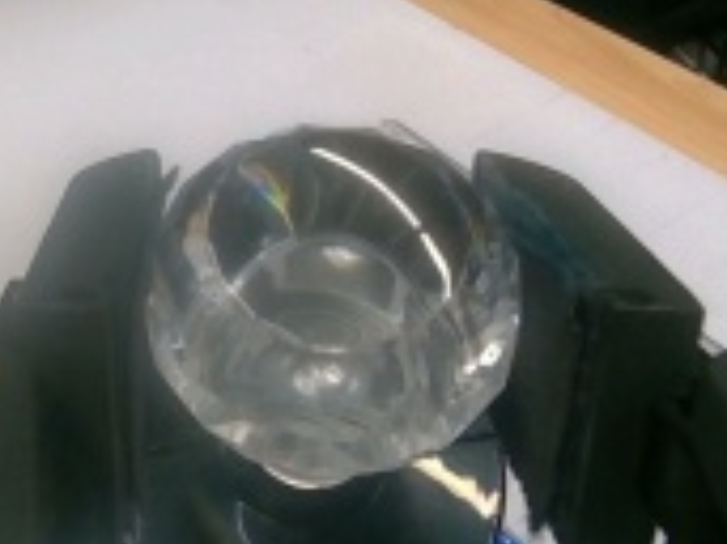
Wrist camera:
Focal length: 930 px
Now determine: the spot at column 397, row 19 or the spot at column 601, row 269, which is farther from the camera? -> The spot at column 397, row 19
Now determine: the spot at column 180, row 82 or the spot at column 491, row 19, which is farther from the camera? -> The spot at column 491, row 19
Now determine: the spot at column 712, row 19 or the spot at column 193, row 520, which is farther from the camera? -> The spot at column 712, row 19
Distance of the spot at column 491, row 19 relative to the spot at column 712, row 19? Roughly is fine. Don't use digits. -> One thousand four hundred forty-five millimetres
